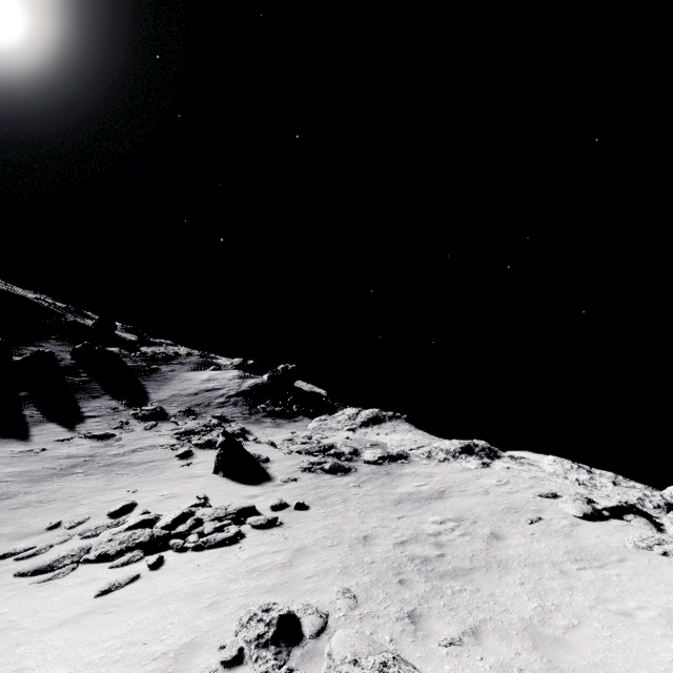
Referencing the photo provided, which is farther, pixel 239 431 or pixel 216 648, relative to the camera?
pixel 239 431

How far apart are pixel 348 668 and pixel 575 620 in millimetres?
4996

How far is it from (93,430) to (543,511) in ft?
98.6

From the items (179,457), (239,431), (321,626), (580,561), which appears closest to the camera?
(321,626)

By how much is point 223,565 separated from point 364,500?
6.91m

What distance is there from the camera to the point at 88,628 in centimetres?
706

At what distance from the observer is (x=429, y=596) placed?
759cm

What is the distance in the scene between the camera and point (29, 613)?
7824mm

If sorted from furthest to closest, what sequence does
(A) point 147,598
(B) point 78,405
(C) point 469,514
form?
(B) point 78,405 > (C) point 469,514 > (A) point 147,598

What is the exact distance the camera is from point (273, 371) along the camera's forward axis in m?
42.7

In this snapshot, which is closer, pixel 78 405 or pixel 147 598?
pixel 147 598

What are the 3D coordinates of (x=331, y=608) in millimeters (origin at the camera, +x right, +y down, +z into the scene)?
(-100, 5727, 7090)

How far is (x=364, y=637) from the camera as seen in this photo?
5973 mm

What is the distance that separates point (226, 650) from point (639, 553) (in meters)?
11.3

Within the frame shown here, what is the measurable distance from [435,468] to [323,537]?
11348 millimetres

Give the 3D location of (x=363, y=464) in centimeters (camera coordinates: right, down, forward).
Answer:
(165, 785, 2067)

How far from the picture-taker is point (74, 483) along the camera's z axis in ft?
58.4

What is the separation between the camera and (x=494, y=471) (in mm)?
19047

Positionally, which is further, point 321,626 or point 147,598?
point 147,598

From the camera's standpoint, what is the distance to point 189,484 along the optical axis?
689 inches

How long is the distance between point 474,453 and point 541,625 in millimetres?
15919

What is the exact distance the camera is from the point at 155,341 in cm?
5628

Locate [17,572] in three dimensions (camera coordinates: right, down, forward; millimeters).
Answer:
(-9433, 6977, 9945)
